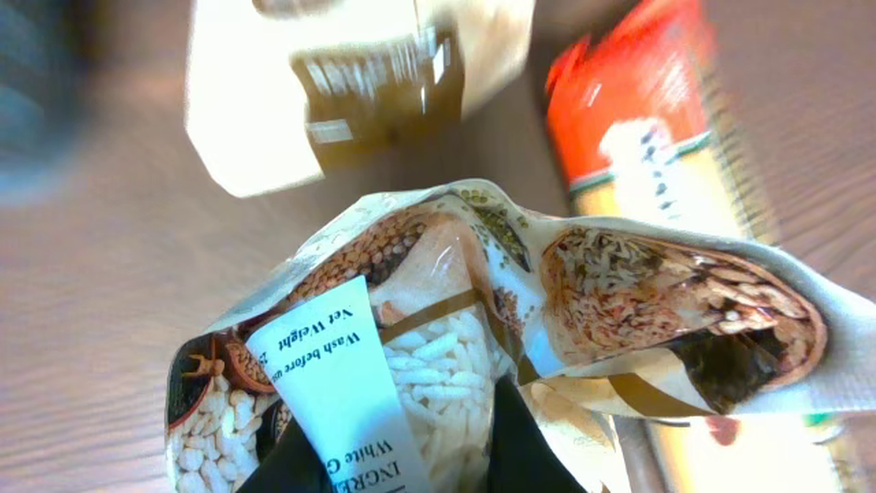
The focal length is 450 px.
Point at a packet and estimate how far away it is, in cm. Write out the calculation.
Position in the image: (646, 138)
Endpoints: (562, 169), (729, 114)
Apparent size = sqrt((729 - 562)^2 + (169 - 114)^2) = 176 px
Actual size ≈ 7.5 cm
Depth = focal length * actual size / apparent size = 450 * 7.5 / 176 = 19.2 cm
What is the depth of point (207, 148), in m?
0.183
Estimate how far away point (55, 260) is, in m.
0.189
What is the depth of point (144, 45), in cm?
19.8
